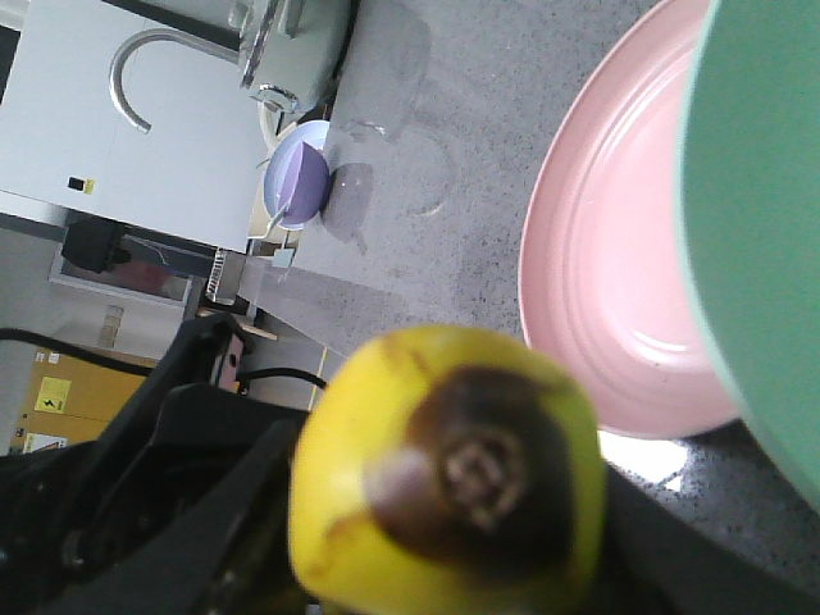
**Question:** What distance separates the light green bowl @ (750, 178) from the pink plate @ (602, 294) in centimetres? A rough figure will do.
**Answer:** 16 cm

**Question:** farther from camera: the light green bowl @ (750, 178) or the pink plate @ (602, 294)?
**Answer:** the pink plate

